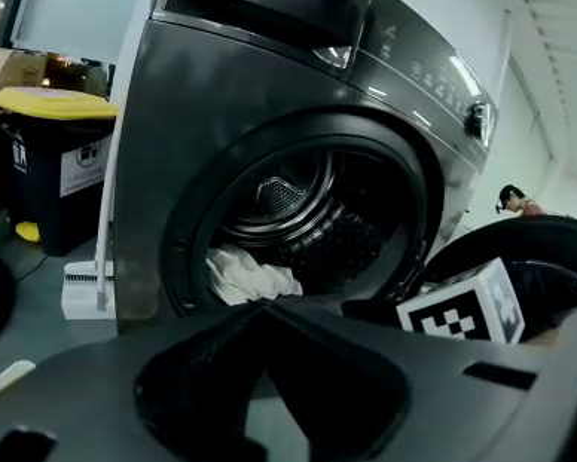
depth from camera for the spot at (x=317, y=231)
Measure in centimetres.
It's 83.0 cm away.
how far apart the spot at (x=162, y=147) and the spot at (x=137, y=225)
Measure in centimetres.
~10.0 cm
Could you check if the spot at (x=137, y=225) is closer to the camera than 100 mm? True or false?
false
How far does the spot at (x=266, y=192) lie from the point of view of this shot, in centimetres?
Close to 77.2 cm.
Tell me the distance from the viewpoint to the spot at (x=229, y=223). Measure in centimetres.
I'd say 77.6 cm.
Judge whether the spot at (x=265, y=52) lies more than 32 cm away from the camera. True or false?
false
